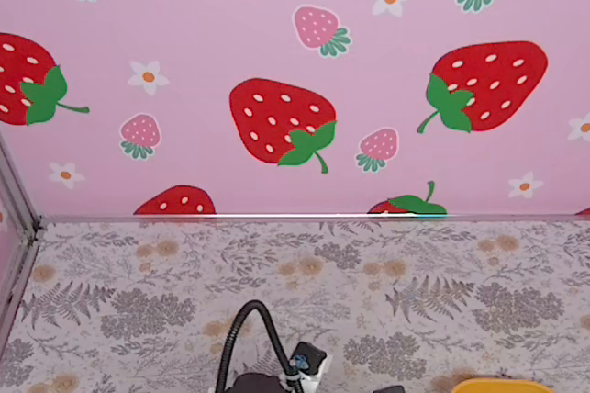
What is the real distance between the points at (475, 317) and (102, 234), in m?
0.677
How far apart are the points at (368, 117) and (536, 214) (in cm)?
39.2
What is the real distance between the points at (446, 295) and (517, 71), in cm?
37.4
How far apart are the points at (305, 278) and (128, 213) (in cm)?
37.8
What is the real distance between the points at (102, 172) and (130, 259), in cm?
16.6
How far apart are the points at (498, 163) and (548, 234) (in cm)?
16.1
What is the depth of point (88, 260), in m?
1.179
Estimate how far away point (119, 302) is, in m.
1.126
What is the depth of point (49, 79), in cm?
105.4
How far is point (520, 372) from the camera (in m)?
1.039
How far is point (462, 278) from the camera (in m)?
1.153
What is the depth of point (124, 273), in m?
1.160
